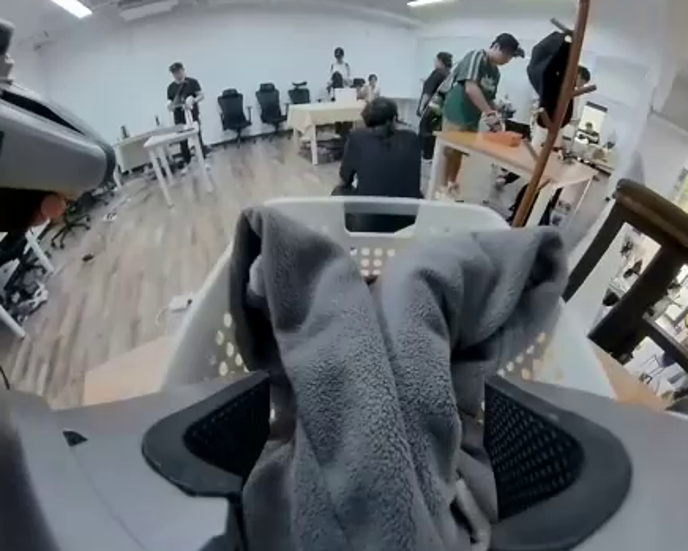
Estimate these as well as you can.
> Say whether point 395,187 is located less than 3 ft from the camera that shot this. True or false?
False
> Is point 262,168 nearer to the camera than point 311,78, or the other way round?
Point 262,168
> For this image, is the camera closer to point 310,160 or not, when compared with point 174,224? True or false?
False
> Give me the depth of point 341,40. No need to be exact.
~11 ft
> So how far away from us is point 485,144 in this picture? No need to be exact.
~4 ft
